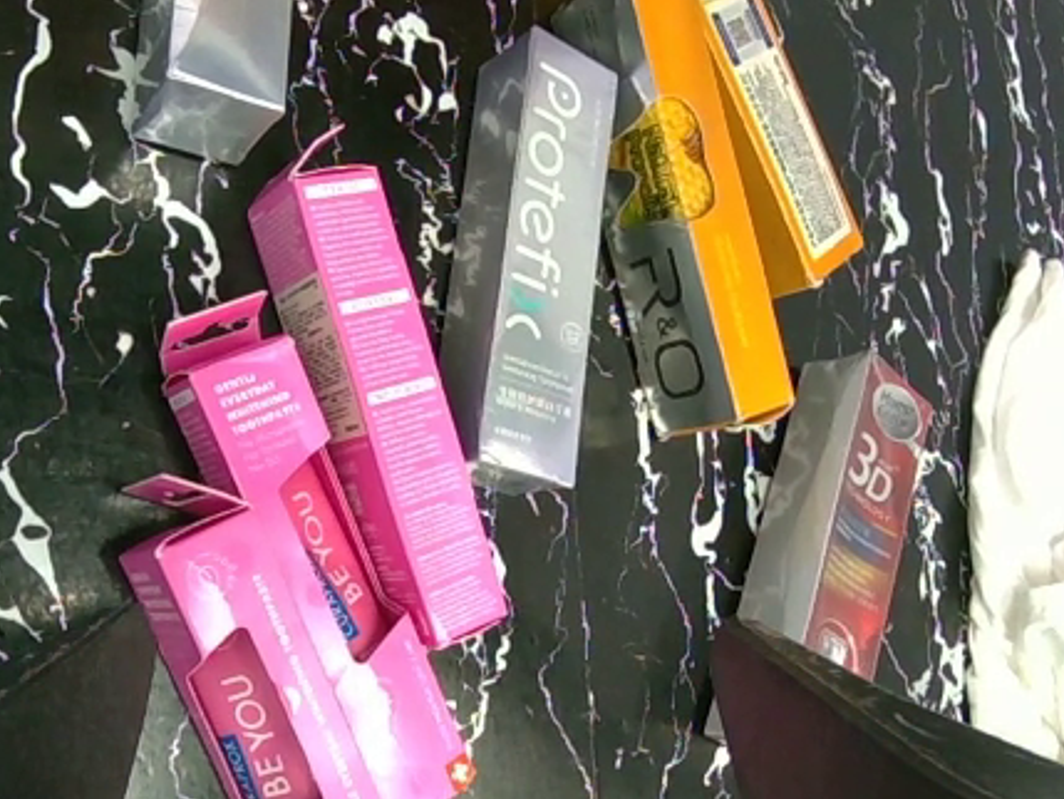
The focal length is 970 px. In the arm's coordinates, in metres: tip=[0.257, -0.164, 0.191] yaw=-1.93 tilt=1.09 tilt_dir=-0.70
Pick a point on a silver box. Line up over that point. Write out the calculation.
Silver box: at (527, 259)
Spot straight below the gripper: (125, 635)
Error right in the image ≈ 0.125 m
Error up in the image ≈ 0.136 m
Image right, in the arm's axes = (cos(yaw), sin(yaw)) = (cos(-1.93), sin(-1.93)) = (-0.352, -0.936)
Image up, in the arm's axes = (-sin(yaw), cos(yaw)) = (0.936, -0.352)
Move = error right × image right + error up × image up = 0.125 × (-0.352, -0.936) + 0.136 × (0.936, -0.352) = (0.083, -0.165) m
New position = tip + move = (0.257, -0.164) + (0.083, -0.165) = (0.340, -0.329) m
Length of the move = √(0.083² + (-0.165)²) = 0.185 m
Lined up already (within 0.02 m)? 0.185 ≥ 0.02, so no
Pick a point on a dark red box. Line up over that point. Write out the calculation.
Dark red box: at (849, 519)
Spot straight below the gripper: (125, 635)
Error right in the image ≈ 0.311 m
Error up in the image ≈ 0.055 m
Image right, in the arm's axes = (cos(yaw), sin(yaw)) = (cos(-1.93), sin(-1.93)) = (-0.352, -0.936)
Image up, in the arm's axes = (-sin(yaw), cos(yaw)) = (0.936, -0.352)
Move = error right × image right + error up × image up = 0.311 × (-0.352, -0.936) + 0.055 × (0.936, -0.352) = (-0.058, -0.310) m
New position = tip + move = (0.257, -0.164) + (-0.058, -0.310) = (0.199, -0.474) m
Length of the move = √((-0.058)² + (-0.310)²) = 0.315 m
Lined up already (within 0.02 m)? 0.315 ≥ 0.02, so no
